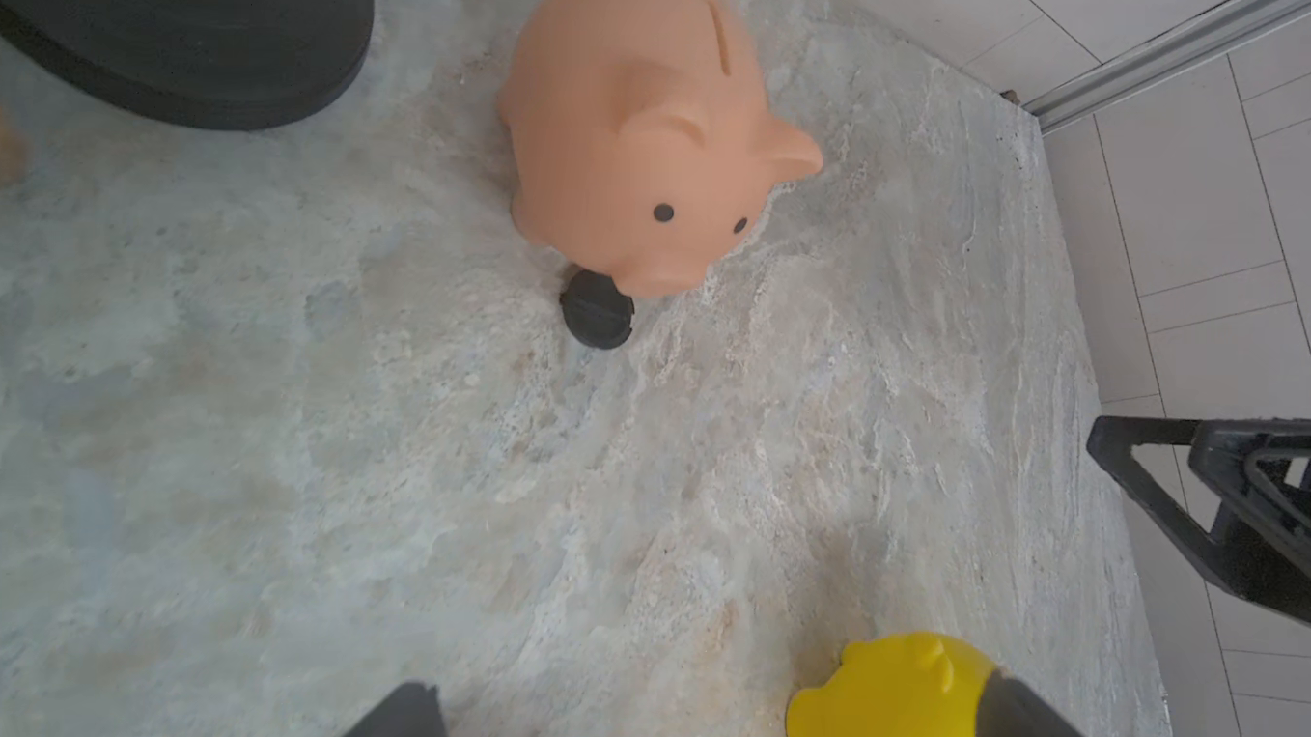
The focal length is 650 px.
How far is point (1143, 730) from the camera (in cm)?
56.4
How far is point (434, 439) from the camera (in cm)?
23.4
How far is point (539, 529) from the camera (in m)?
0.252
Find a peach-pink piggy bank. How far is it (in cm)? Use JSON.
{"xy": [650, 142], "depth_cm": 20.9}
